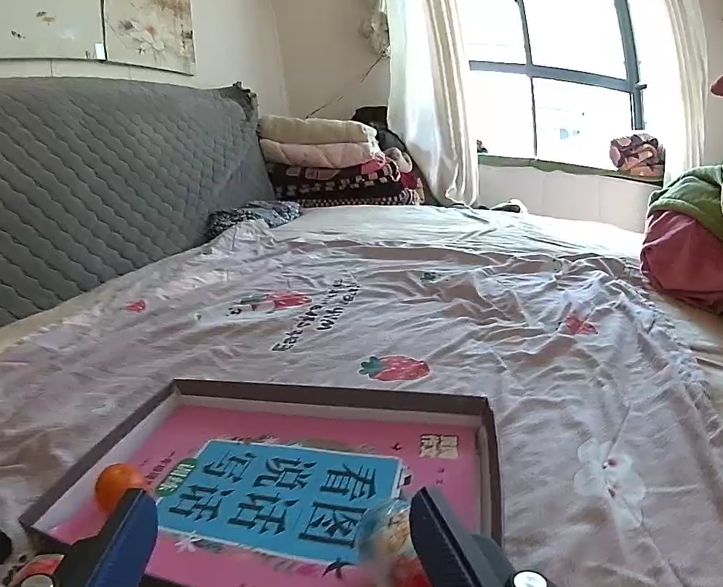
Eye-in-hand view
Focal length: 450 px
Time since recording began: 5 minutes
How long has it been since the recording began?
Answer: It has been 5 minutes since the recording began.
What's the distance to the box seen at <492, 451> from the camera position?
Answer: about 11.8 inches
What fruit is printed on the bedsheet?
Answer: Strawberries
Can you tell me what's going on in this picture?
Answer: A gripper is poised over a shallow box on a rumpled bed in a bright bedroom.
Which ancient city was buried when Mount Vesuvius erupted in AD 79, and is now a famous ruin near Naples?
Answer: The city was Pompeii.
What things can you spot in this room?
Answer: I can see a bed with a grey headboard, a shallow box with a pink book in it, a small orange ball-like object, folded bedding, curtains and a window.
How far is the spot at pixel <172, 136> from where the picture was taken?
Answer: about 51.2 inches
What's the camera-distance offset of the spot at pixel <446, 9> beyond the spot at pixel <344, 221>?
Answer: about 34.0 inches
